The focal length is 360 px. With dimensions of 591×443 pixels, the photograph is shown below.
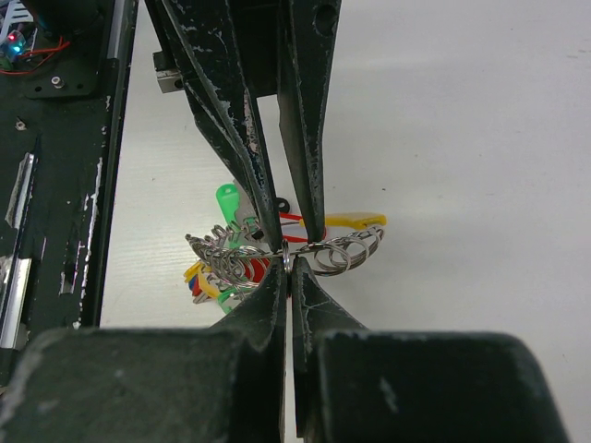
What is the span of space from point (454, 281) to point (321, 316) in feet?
0.758

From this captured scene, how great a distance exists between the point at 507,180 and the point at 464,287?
107 millimetres

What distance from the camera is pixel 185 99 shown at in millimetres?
344

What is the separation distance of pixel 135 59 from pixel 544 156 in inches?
15.78

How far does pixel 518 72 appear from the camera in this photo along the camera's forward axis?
350 mm

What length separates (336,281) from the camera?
11.14 inches

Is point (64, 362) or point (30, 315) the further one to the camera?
point (30, 315)

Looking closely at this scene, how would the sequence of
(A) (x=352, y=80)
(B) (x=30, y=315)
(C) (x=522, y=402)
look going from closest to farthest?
(C) (x=522, y=402), (B) (x=30, y=315), (A) (x=352, y=80)

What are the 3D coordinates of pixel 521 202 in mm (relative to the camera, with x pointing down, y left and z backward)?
(-17, -192, -304)

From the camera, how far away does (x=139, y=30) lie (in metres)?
0.375

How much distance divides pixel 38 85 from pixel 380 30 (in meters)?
0.342

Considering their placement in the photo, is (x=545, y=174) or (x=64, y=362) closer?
(x=64, y=362)

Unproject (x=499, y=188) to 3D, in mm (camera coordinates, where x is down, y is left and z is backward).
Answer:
(-29, -176, -309)

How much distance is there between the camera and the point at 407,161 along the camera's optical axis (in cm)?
31.8

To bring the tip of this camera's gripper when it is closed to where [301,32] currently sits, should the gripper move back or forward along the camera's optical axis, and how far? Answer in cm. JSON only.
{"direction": "back", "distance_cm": 3.7}

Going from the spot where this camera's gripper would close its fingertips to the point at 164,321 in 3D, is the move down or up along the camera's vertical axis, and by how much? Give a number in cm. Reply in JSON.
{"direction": "down", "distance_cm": 5.9}

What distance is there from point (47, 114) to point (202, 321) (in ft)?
0.815

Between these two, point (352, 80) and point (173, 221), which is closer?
point (173, 221)

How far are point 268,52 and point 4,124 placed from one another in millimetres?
321

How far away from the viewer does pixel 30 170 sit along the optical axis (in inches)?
12.39

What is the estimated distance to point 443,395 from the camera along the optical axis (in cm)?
3.0

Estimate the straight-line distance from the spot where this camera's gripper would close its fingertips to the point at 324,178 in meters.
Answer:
0.176

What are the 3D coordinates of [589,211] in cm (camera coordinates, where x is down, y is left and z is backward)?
(-0.9, -24.8, -30.0)

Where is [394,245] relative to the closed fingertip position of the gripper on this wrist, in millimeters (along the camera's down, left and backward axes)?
(1, -82, -143)

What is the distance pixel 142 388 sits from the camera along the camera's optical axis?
0.030 metres

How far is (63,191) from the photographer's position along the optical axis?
0.309 meters

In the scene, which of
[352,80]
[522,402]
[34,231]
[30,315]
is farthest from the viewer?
[352,80]
